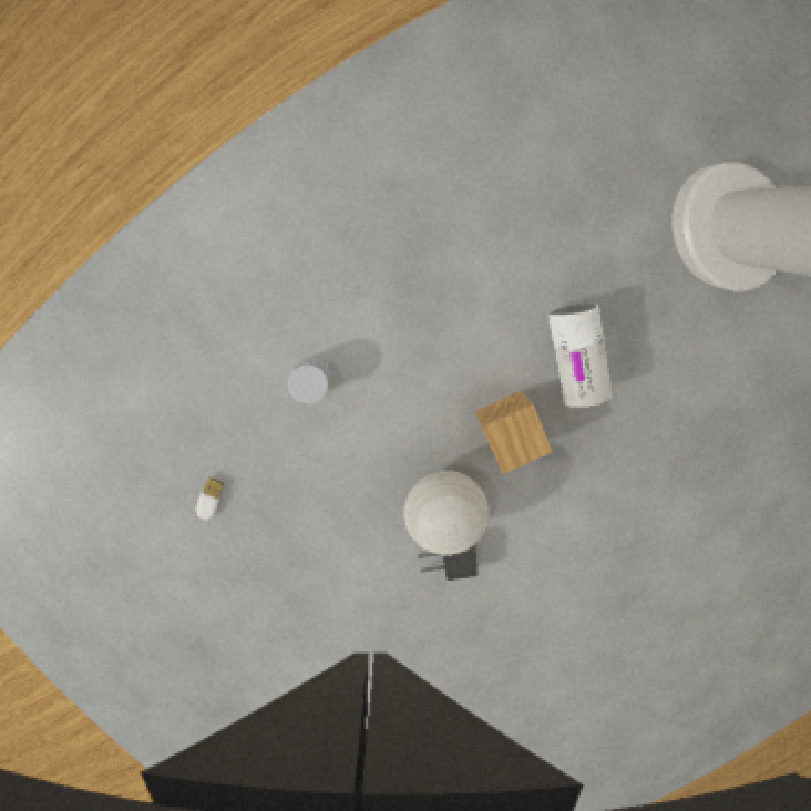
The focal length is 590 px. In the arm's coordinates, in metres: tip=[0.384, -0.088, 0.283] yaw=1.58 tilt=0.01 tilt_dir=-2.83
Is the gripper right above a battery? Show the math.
Battery: at (581, 355)
Where the gripper would land: (389, 353)
Error right in the image ≈ 0.119 m
Error up in the image ≈ 0.009 m
Image right, in the arm's axes = (cos(yaw), sin(yaw)) = (cos(1.58), sin(1.58)) = (-0.009, 1.000)
Image up, in the arm's axes = (-sin(yaw), cos(yaw)) = (-1.000, -0.009)
Move = error right * image right + error up * image up = 0.119 * (-0.009, 1.000) + 0.009 * (-1.000, -0.009) = (-0.010, 0.119) m
New position = tip + move = (0.384, -0.088) + (-0.010, 0.119) = (0.374, 0.031) m
Distance to move = sqrt((-0.010)^2 + 0.119^2) = 0.119 m
Lined up (within 0.02 m)? 0.119 >= 0.02, so no
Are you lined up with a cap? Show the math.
Cap: at (309, 380)
Where the gripper would land: (389, 353)
Error right in the image ≈ -0.051 m
Error up in the image ≈ -0.013 m
Image right, in the arm's axes = (cos(yaw), sin(yaw)) = (cos(1.58), sin(1.58)) = (-0.009, 1.000)
Image up, in the arm's axes = (-sin(yaw), cos(yaw)) = (-1.000, -0.009)
Move = error right * image right + error up * image up = -0.051 * (-0.009, 1.000) + (-0.013) * (-1.000, -0.009) = (0.013, -0.051) m
New position = tip + move = (0.384, -0.088) + (0.013, -0.051) = (0.397, -0.139) m
Distance to move = sqrt(0.013^2 + (-0.051)^2) = 0.053 m
Lined up (within 0.02 m)? 0.053 >= 0.02, so no
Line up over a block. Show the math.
Block: at (512, 430)
Where the gripper would land: (389, 353)
Error right in the image ≈ 0.079 m
Error up in the image ≈ -0.041 m
Image right, in the arm's axes = (cos(yaw), sin(yaw)) = (cos(1.58), sin(1.58)) = (-0.009, 1.000)
Image up, in the arm's axes = (-sin(yaw), cos(yaw)) = (-1.000, -0.009)
Move = error right * image right + error up * image up = 0.079 * (-0.009, 1.000) + (-0.041) * (-1.000, -0.009) = (0.040, 0.079) m
New position = tip + move = (0.384, -0.088) + (0.040, 0.079) = (0.424, -0.009) m
Distance to move = sqrt(0.040^2 + 0.079^2) = 0.089 m
Lined up already (within 0.02 m)? 0.089 >= 0.02, so no
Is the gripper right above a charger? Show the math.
Charger: at (453, 563)
Where the gripper would land: (389, 353)
Error right in the image ≈ 0.048 m
Error up in the image ≈ -0.148 m
Image right, in the arm's axes = (cos(yaw), sin(yaw)) = (cos(1.58), sin(1.58)) = (-0.009, 1.000)
Image up, in the arm's axes = (-sin(yaw), cos(yaw)) = (-1.000, -0.009)
Move = error right * image right + error up * image up = 0.048 * (-0.009, 1.000) + (-0.148) * (-1.000, -0.009) = (0.148, 0.049) m
New position = tip + move = (0.384, -0.088) + (0.148, 0.049) = (0.532, -0.039) m
Distance to move = sqrt(0.148^2 + 0.049^2) = 0.156 m
Lined up (within 0.02 m)? 0.156 >= 0.02, so no
